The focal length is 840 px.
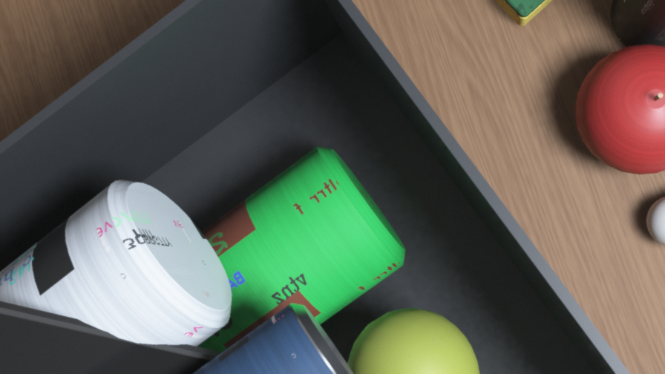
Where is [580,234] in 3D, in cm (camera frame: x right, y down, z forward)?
(14.9, 2.8, 50.6)

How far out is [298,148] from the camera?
1.751ft

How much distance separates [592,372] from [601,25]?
0.687 ft

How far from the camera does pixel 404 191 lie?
52.1cm

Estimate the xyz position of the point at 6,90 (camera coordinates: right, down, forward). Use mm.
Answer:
(-223, -66, 572)

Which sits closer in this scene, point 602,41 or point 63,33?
point 602,41

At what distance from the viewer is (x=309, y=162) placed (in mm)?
462

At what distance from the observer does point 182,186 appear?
544 mm

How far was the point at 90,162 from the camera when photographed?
0.462m

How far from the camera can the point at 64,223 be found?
397 mm

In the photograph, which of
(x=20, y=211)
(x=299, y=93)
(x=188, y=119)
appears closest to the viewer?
(x=20, y=211)

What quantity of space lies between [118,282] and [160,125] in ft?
0.447

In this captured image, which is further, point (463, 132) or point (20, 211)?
point (463, 132)

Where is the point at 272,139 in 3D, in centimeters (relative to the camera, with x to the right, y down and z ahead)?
(-3.9, -3.1, 53.7)

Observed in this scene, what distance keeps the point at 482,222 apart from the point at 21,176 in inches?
10.47

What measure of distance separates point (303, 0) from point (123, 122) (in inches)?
4.56

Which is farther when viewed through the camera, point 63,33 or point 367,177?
point 63,33

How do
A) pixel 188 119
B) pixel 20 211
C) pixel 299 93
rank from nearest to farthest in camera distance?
pixel 20 211
pixel 188 119
pixel 299 93

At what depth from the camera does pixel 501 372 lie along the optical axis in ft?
1.653

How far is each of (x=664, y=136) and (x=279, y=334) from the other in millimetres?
232

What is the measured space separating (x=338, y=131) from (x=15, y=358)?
0.245 meters

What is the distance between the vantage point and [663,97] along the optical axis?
17.31 inches

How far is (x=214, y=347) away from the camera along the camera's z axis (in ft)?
1.482
